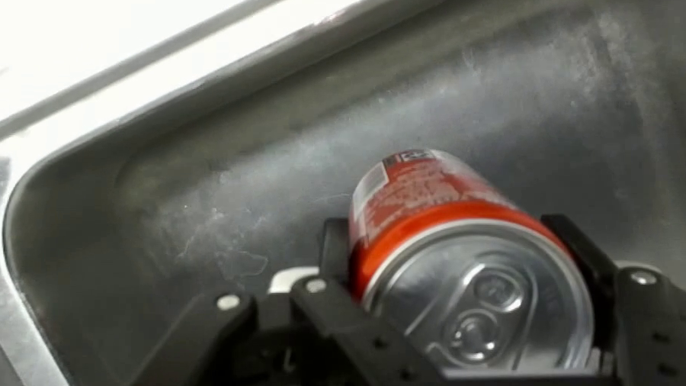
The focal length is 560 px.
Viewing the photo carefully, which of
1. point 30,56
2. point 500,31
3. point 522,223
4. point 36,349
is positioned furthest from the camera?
point 500,31

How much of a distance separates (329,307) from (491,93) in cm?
27.8

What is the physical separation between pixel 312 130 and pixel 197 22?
0.495 feet

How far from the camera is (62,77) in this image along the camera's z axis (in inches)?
9.26

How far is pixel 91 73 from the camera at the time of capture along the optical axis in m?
0.234

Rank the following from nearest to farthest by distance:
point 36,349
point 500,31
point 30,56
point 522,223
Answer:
point 522,223 → point 30,56 → point 36,349 → point 500,31

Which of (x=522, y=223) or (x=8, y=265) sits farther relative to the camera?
(x=8, y=265)

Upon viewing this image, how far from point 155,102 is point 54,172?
0.063 metres

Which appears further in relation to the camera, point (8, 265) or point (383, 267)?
point (8, 265)

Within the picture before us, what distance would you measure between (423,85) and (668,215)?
0.595 feet

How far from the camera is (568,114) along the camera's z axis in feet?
1.182

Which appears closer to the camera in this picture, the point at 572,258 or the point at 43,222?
the point at 572,258

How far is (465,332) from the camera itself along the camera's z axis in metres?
0.139

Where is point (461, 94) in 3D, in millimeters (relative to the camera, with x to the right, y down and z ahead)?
(77, -63, 362)

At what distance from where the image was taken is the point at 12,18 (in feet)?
0.779

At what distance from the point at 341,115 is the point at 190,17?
0.154 meters

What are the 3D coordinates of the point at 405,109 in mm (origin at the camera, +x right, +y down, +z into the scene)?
(41, -55, 366)

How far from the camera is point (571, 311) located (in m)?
0.136

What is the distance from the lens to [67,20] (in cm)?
23.6

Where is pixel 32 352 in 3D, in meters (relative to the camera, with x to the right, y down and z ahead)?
(-0.148, 0.076, 0.267)

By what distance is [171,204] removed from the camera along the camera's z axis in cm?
38.5

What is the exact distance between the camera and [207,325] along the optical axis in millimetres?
109

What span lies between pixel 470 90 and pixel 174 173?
0.205m
